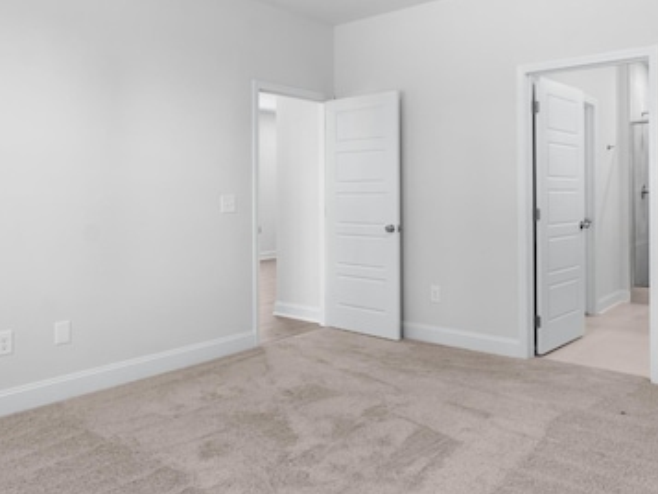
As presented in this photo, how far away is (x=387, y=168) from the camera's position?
15.3 feet

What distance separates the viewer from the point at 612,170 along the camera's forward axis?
6.17 m

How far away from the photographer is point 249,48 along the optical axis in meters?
4.41

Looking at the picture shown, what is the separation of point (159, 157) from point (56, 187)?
27.7 inches

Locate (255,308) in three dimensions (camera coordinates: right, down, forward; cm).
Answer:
(-56, 47, 458)

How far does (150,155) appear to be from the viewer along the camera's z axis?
3.87m

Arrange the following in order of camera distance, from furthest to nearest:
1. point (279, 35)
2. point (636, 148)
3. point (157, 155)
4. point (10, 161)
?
point (636, 148) → point (279, 35) → point (157, 155) → point (10, 161)

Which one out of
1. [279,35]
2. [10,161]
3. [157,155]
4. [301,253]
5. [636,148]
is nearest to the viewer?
[10,161]

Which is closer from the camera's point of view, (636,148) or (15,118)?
(15,118)

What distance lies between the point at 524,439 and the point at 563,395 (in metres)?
0.74

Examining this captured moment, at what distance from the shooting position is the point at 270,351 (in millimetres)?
4490

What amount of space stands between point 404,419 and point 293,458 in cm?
68

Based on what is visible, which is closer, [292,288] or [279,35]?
[279,35]

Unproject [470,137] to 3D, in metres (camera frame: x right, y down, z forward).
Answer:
(1.08, -0.84, 4.32)

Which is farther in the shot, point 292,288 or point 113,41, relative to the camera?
point 292,288

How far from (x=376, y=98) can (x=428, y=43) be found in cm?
59

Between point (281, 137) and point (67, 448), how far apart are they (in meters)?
3.69

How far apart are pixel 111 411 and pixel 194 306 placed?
1034 millimetres

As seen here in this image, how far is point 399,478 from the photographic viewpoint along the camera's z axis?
8.07 ft

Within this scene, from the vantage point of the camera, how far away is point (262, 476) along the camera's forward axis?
2515mm

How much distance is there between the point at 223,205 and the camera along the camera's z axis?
14.2ft

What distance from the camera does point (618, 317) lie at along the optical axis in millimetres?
5528

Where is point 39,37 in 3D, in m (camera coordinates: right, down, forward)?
(-1.62, -1.19, 3.30)
